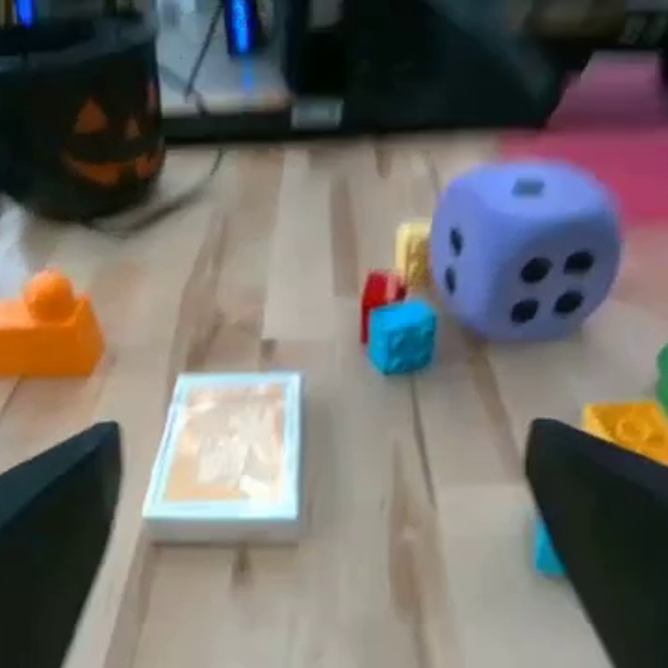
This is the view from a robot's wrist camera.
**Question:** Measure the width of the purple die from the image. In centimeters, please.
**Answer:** around 10.0 centimetres

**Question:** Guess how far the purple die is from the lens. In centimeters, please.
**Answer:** around 30.5 centimetres

